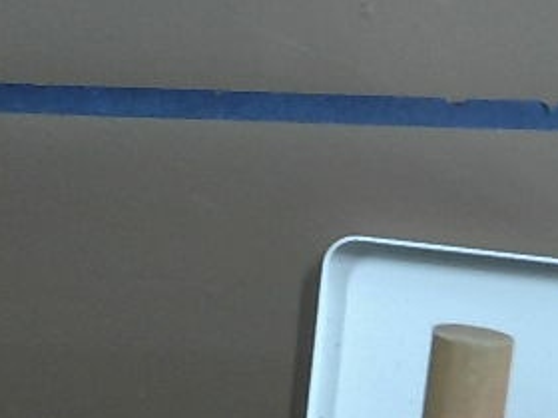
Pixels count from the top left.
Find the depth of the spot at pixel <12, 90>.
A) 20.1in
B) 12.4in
B
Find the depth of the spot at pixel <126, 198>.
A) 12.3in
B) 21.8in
A
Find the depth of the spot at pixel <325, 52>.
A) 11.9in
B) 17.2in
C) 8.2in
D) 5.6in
A
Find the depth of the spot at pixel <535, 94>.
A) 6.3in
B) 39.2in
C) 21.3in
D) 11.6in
D
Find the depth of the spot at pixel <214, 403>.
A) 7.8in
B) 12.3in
B
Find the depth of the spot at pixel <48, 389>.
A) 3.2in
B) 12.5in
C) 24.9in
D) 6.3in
B
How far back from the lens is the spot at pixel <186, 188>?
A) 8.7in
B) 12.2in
B
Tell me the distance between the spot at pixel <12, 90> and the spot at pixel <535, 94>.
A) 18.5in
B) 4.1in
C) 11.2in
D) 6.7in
D
